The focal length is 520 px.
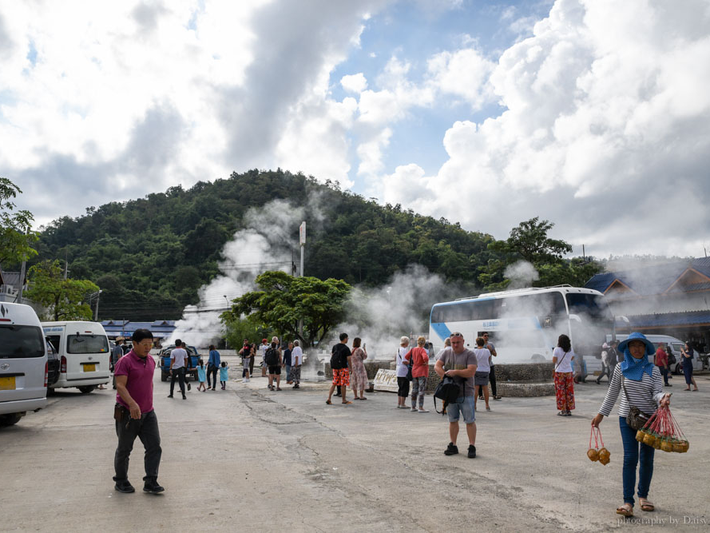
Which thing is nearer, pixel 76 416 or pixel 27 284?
pixel 76 416

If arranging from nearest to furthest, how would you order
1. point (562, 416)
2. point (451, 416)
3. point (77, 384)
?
point (451, 416), point (562, 416), point (77, 384)

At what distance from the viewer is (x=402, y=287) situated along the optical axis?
42.0m

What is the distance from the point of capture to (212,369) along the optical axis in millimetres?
17840

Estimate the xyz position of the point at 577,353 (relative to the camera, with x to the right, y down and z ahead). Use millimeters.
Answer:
(8332, 3271, 19543)

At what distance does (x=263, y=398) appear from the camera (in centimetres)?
1467

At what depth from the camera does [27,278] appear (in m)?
41.1

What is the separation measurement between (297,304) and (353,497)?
2589cm

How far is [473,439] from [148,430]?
387 centimetres

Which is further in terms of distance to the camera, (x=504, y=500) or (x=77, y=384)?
(x=77, y=384)

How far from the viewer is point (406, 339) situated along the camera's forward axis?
12.4 m

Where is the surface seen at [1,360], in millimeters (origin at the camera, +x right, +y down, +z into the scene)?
(-5655, 1511, 8272)

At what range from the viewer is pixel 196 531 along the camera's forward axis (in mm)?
3909

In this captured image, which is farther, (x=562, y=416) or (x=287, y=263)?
(x=287, y=263)

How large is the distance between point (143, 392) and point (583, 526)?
410 centimetres

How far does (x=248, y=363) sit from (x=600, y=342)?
14.6 meters

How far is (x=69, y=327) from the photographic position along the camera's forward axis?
14685 millimetres

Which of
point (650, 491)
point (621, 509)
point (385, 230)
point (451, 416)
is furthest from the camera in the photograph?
point (385, 230)

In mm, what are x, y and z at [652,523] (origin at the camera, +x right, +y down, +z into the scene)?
(2369, 2047, 4145)

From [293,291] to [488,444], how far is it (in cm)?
2458

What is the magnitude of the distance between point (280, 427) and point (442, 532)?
5.77 m

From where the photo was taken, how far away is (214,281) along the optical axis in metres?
68.2

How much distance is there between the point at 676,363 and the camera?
23587 mm
